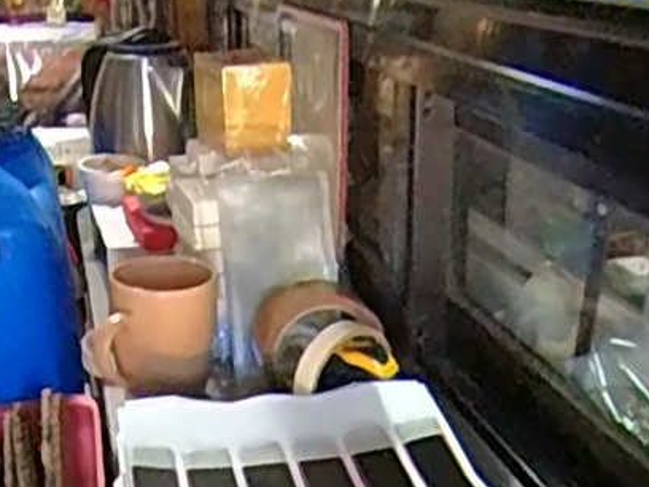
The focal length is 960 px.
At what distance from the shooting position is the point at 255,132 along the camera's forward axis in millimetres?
805

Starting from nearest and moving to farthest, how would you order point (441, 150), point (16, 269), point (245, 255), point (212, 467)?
point (212, 467)
point (441, 150)
point (245, 255)
point (16, 269)

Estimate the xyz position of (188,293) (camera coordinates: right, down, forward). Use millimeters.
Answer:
(-100, 37, 697)

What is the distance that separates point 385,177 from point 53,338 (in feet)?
1.47

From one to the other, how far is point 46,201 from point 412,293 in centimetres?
55.2

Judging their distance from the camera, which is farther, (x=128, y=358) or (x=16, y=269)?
(x=16, y=269)

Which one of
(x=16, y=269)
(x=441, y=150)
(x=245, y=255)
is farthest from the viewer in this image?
(x=16, y=269)

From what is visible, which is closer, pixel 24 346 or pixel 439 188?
pixel 439 188

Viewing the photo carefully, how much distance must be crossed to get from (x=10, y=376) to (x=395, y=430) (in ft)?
1.85

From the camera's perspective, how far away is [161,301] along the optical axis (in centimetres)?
69.1

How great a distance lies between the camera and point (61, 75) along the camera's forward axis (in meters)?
2.62

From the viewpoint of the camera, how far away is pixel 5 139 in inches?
41.86

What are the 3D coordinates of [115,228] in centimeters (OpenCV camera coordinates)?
(-22.3, -1.6, 100.8)

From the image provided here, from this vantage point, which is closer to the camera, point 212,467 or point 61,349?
point 212,467

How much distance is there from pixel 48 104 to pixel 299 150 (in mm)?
2052

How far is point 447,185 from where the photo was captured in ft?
2.26

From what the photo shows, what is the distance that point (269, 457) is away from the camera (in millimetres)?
594

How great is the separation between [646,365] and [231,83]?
0.39 metres

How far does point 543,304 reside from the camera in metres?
0.73

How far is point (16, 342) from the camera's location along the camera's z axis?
1.02 meters

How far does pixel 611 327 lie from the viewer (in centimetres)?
68.7

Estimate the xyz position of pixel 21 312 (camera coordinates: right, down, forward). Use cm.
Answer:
(-32.6, 7.5, 100.9)

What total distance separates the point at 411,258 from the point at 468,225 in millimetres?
50
